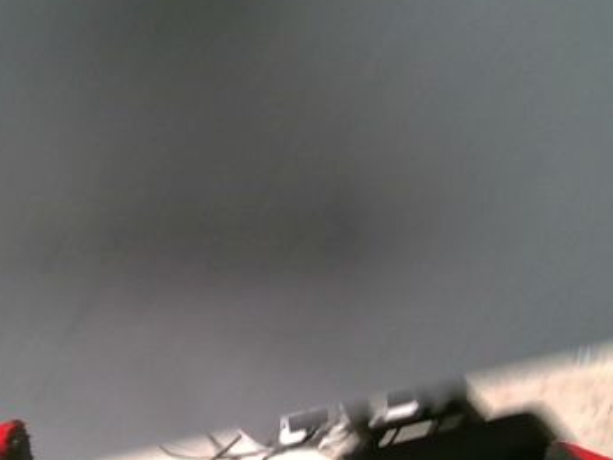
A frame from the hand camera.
From this vantage point, how far off is point x=124, y=416 in m?

0.211

Report the depth value at point x=13, y=182. Give it in m.

0.167

Say the depth of point x=430, y=342. Give it in m.

0.226

Quick one: point x=74, y=360 nearer the lens than point x=483, y=348?

yes

Camera distance of point x=569, y=235 in m?

0.217

What distance is point x=386, y=335 from the camera at in m?

0.220

Estimate the true distance between point x=569, y=235 and point x=13, y=182. Give it in m.

0.161

